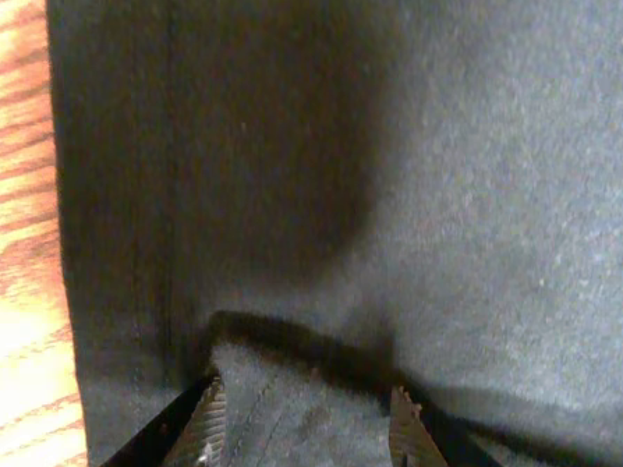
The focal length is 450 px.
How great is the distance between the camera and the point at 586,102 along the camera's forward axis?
0.081 meters

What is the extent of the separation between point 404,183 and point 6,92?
75mm

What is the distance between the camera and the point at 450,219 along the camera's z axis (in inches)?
3.52

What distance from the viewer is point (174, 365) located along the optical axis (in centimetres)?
10.2

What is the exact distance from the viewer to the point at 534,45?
0.077 meters

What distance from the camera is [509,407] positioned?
10.7 centimetres

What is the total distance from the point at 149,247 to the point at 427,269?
0.057 metres

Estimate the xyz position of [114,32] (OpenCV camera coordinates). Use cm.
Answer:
(-3.3, -3.4, 7.7)

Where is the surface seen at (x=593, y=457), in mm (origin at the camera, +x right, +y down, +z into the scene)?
(72, 57, 113)

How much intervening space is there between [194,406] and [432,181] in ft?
0.195

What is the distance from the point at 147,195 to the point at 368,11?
0.052 metres

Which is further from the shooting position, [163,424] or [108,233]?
[108,233]

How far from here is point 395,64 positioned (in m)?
0.079

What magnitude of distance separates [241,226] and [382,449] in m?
0.067

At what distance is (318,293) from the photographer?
9.6cm

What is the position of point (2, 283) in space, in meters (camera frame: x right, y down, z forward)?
(-0.067, 0.011, 0.096)

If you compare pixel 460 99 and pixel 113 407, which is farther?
pixel 113 407

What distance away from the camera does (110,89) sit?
0.081 meters

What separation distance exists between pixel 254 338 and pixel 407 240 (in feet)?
0.130

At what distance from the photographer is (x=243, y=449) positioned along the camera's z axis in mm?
112

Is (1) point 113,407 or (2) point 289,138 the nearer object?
(2) point 289,138
